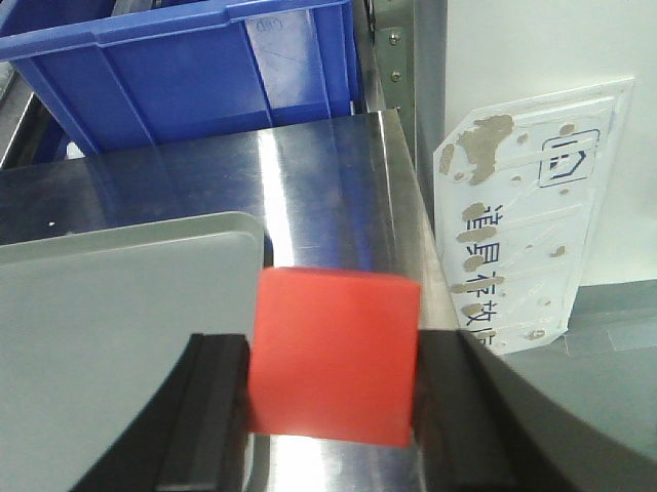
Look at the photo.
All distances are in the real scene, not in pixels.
Could you work out the distance between the spot at pixel (437, 327) and the spot at pixel (520, 368)? A rough figure will do.
~985mm.
Could you work out the distance between the spot at pixel (585, 343) and the spot at pixel (632, 333)? A rough figure will do.
~112mm.
Could you work out the distance between the spot at pixel (156, 169) and the spot at pixel (643, 258)? A rough figure will do.
~1019mm.
what is distance of the spot at pixel (520, 368) to the camera
A rough figure will do.
~1200mm.
How much farther than the spot at pixel (437, 327) is the spot at pixel (149, 140) from the camera? A rough figure will do.
~226mm.
What's the depth to the spot at pixel (643, 258)? A rough figure will do.
~1078mm.
